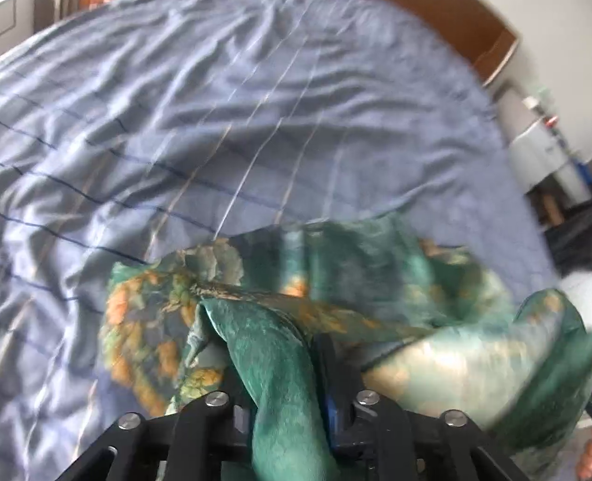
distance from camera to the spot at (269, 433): 7 centimetres.
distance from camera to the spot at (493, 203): 58 centimetres.
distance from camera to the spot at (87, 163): 21 centimetres.
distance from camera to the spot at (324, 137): 37 centimetres.
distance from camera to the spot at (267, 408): 7 centimetres.
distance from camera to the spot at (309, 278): 22 centimetres.
